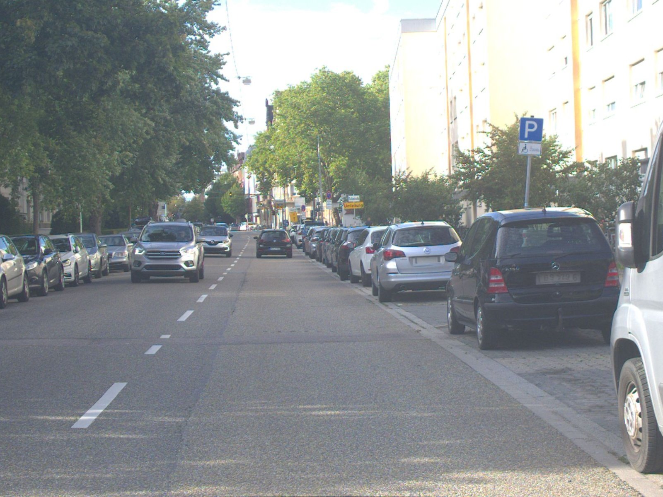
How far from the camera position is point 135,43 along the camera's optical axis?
3688 centimetres

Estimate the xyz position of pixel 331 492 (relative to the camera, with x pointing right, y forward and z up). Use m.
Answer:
(0.00, 8.12, -1.39)

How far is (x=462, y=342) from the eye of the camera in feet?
59.0

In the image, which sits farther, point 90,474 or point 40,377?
point 40,377

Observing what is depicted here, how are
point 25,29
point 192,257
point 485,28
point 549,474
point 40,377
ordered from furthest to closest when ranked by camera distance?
point 485,28 → point 192,257 → point 25,29 → point 40,377 → point 549,474

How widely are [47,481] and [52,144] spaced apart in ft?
144

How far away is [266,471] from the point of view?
8830 millimetres

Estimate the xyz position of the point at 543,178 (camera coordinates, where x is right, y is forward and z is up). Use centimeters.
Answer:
(759, 5080, 249)

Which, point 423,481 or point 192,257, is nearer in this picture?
point 423,481

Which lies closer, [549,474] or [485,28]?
[549,474]

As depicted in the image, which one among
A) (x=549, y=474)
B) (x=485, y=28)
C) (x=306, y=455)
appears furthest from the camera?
(x=485, y=28)

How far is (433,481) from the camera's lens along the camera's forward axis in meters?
8.41

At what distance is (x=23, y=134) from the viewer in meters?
51.0

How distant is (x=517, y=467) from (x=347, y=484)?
44.7 inches

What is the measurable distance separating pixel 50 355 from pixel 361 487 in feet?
29.5

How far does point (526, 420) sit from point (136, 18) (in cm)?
2736

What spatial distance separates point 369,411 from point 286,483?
134 inches

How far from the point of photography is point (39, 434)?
10304mm

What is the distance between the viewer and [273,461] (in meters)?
9.11

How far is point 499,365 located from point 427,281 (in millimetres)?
11143

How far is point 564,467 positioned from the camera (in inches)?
346

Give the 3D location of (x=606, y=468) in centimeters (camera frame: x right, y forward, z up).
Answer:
(168, 871, -134)

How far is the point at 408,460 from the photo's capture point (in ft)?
29.9
